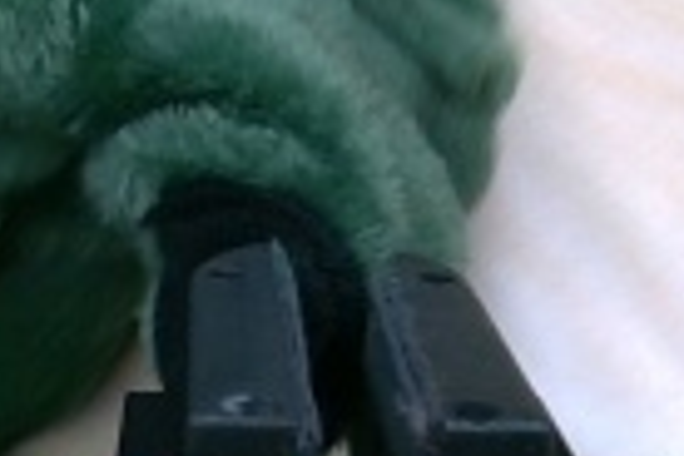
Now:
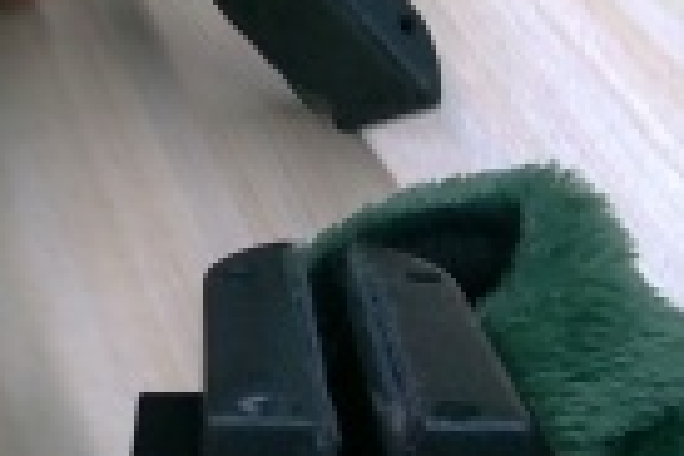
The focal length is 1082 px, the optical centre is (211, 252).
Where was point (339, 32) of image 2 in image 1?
moved
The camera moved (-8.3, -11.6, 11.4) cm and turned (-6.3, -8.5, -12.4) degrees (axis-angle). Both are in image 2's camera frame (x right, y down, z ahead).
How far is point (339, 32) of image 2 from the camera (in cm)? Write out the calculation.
Match in image 1: it moved, so can't triangulate
Depth by eye: about 15.0 cm
